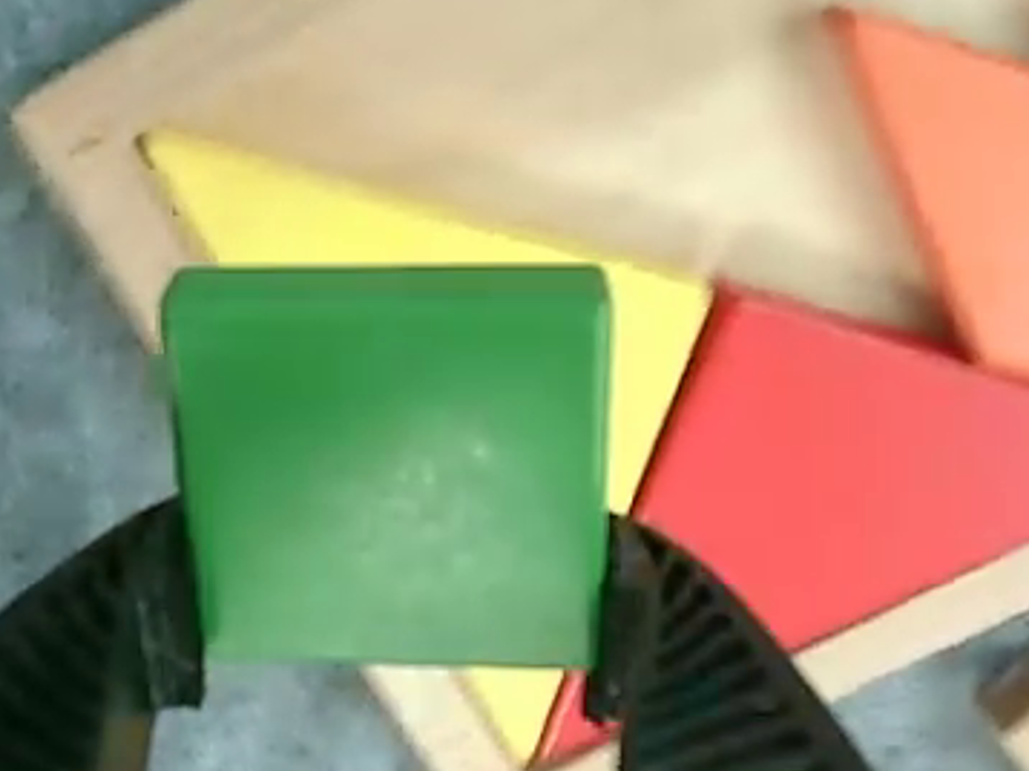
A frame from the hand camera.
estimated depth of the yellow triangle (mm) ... 149
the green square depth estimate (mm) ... 106
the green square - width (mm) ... 36
